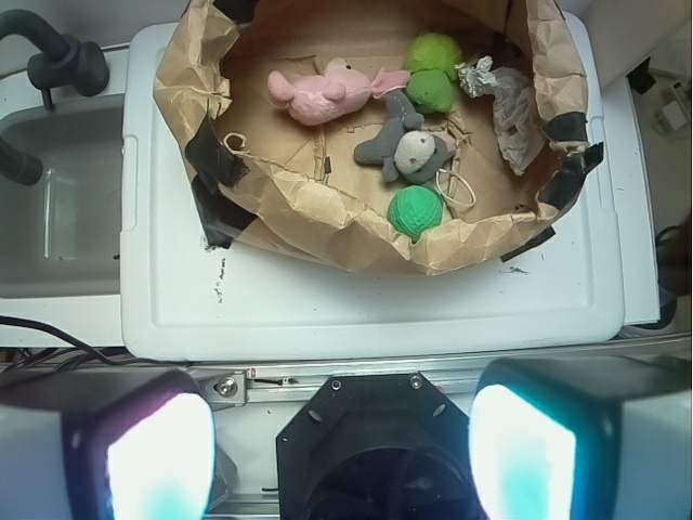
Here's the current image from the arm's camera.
camera proximity the surface at [66, 113] vs the paper bag located at [325, 217]: The paper bag located at [325, 217]
the bunny located at [325, 91] distance to camera: 26.5 centimetres
the surface at [472, 90] depth estimate: 26.8 centimetres
